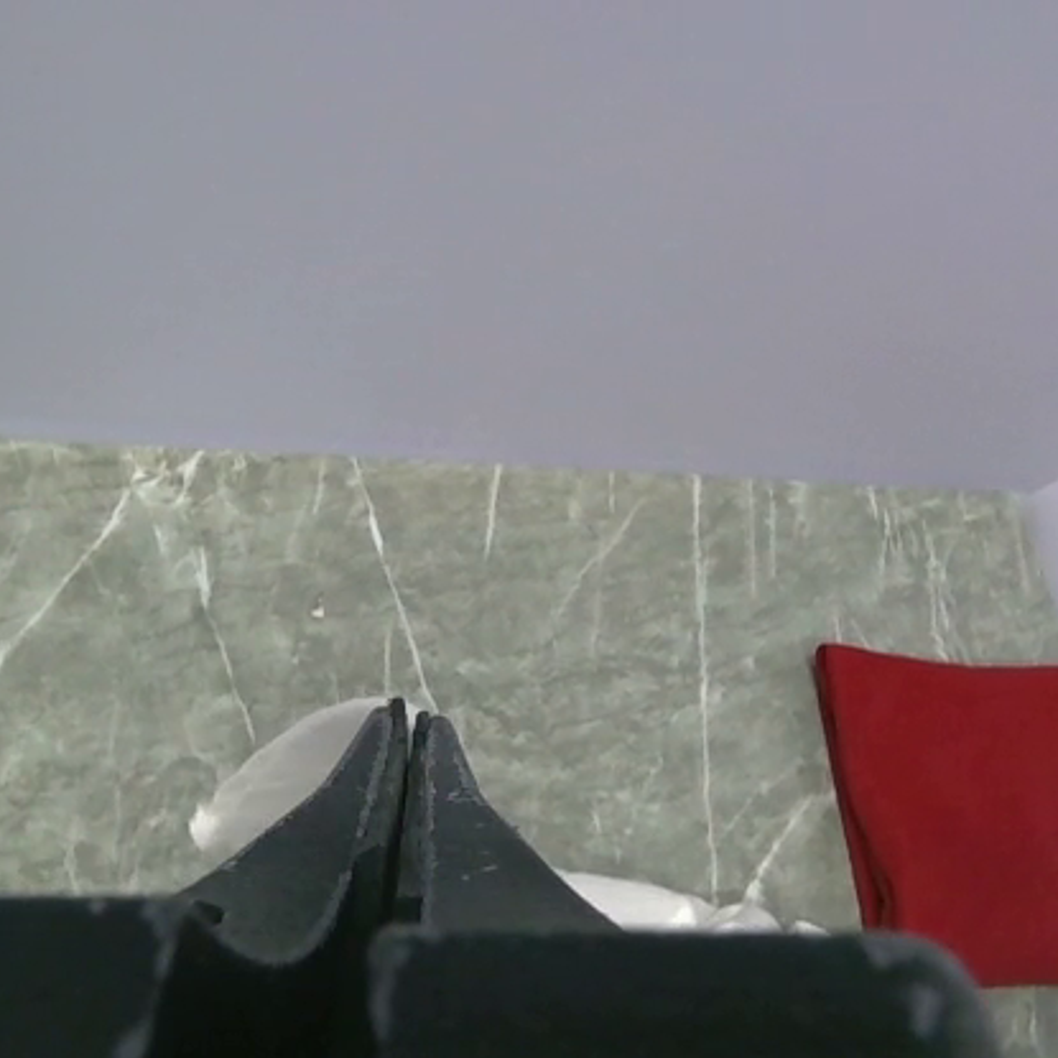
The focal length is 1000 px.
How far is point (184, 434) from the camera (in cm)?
51.6
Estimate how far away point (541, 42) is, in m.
0.339
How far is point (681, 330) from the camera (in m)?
0.513
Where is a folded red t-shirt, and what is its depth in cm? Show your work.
Position in the image: (982, 804)
Edge pixels: (969, 665), (1030, 985)
Size in the image = sqrt((1030 - 969)^2 + (985 - 665)^2) = 326 px
Physical size: about 20.0 cm
Distance = focal length * physical size / size in the image = 1000 * 20.0 / 326 = 61.3 cm
